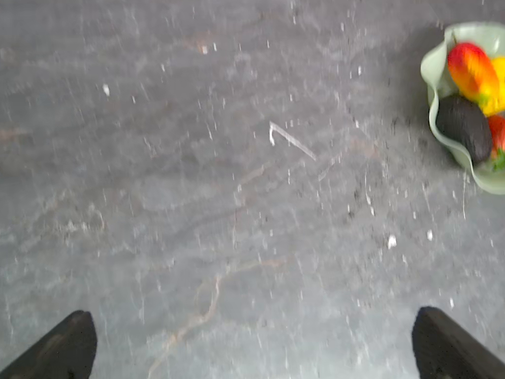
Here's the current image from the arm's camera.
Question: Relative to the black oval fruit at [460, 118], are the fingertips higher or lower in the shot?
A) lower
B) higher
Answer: A)

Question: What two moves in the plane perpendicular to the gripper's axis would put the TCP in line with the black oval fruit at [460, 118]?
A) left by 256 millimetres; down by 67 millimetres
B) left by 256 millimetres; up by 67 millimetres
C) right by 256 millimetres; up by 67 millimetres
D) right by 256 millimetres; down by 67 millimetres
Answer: D)

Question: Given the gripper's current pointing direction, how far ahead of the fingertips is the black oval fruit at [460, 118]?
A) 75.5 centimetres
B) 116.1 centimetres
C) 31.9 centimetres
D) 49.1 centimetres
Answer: C)

